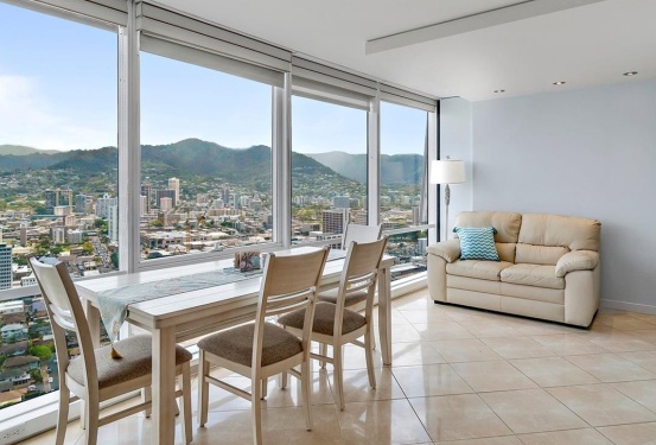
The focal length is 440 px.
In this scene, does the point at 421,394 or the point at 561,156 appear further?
the point at 561,156

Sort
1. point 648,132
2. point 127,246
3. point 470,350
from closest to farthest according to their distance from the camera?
point 127,246
point 470,350
point 648,132

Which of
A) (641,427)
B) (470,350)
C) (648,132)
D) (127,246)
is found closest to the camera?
(641,427)

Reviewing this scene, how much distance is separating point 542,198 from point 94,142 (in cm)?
473

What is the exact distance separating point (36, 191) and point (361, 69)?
3.10 meters

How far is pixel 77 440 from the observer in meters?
2.40

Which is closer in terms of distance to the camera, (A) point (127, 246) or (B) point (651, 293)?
(A) point (127, 246)

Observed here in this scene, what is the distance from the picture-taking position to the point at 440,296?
16.2ft

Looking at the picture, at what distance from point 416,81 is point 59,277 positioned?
3.98 metres

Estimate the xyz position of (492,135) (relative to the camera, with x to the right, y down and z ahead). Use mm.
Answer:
(2129, -1127, 5526)

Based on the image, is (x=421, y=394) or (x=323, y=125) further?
(x=323, y=125)

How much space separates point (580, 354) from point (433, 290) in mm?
1706

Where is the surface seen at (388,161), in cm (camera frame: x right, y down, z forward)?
(76, -77, 543)

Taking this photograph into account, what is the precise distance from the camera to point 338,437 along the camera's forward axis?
7.89 feet

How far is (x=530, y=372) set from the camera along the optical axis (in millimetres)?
3196

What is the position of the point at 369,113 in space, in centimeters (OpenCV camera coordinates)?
(50, -131, 513)

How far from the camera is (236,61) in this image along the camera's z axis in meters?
3.63

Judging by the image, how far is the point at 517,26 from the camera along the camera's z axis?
9.51 ft

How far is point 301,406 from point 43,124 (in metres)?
2.31

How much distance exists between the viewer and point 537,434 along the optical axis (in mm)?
2392

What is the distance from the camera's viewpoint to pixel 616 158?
15.4ft

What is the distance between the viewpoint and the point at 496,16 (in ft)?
9.42

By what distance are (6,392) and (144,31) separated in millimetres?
2333
